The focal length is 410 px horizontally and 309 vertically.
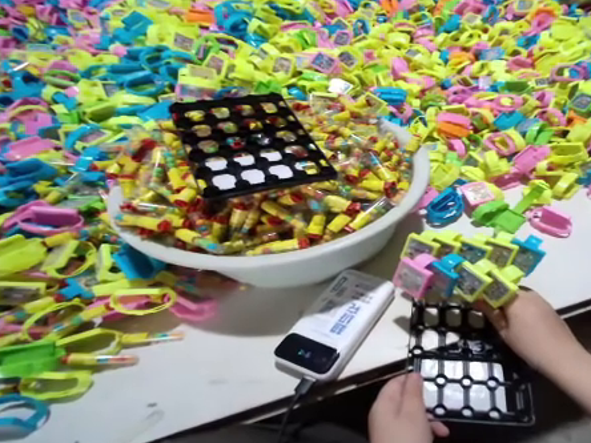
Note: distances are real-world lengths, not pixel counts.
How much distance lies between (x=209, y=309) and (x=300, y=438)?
19.8 cm

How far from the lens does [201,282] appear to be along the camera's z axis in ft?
1.723

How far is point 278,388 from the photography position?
0.430 metres

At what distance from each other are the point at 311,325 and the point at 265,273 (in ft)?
0.328

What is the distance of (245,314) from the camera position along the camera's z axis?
0.500m

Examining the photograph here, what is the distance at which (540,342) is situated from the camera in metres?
0.337

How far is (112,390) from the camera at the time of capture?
0.480 m

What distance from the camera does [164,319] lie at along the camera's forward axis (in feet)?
1.716

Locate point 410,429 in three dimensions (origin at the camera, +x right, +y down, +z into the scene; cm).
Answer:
(9.7, 23.2, 34.0)

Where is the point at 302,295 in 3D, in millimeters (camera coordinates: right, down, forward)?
(12, 116, 505)

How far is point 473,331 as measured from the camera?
41.6cm

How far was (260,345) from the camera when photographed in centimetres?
47.5

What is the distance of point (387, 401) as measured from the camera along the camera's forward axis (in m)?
0.375

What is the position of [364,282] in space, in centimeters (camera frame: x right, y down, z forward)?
(7.9, 9.1, 46.7)
